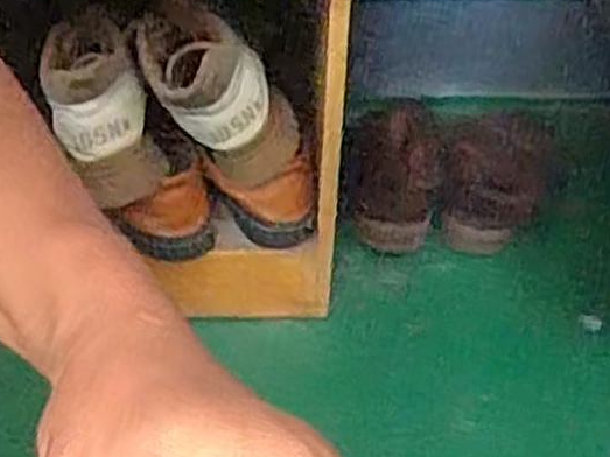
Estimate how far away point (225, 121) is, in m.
0.805
